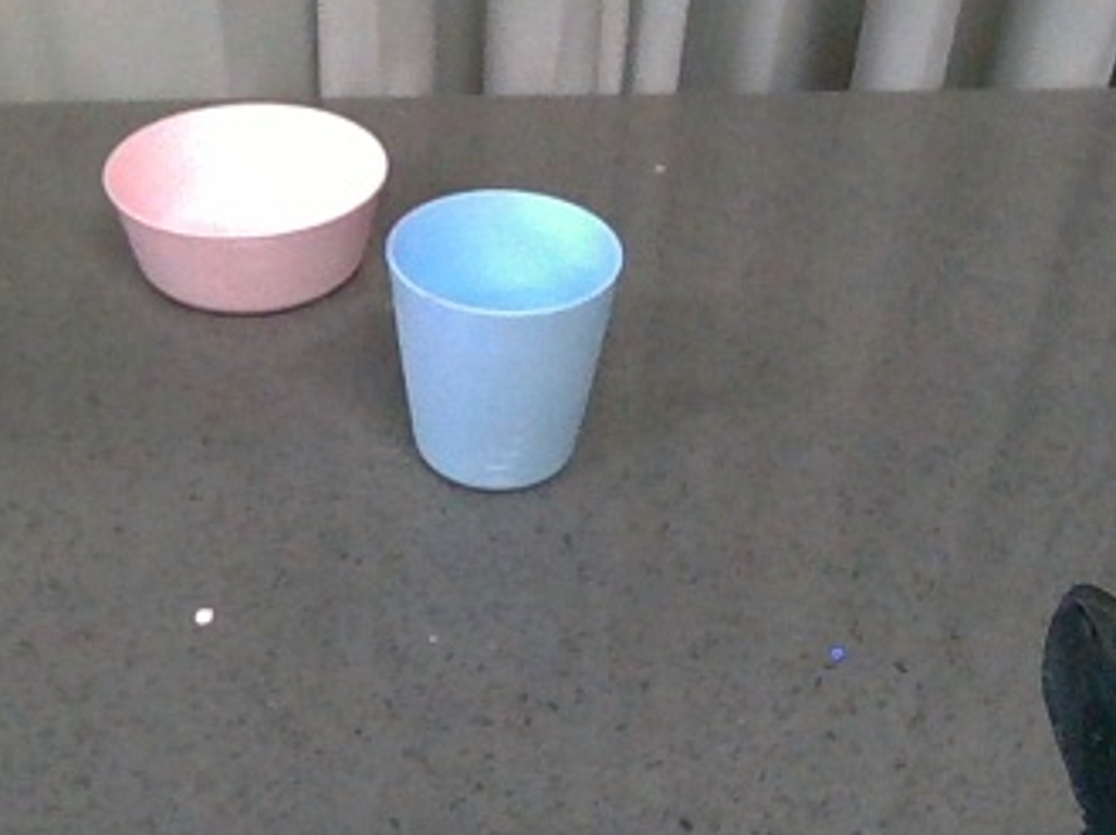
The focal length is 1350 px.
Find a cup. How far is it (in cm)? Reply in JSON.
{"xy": [502, 275], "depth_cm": 48.4}
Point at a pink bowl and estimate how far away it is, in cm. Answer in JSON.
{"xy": [241, 201], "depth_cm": 63.0}
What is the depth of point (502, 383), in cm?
43.4
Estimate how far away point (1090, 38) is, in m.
0.715
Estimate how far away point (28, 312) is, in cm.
56.7
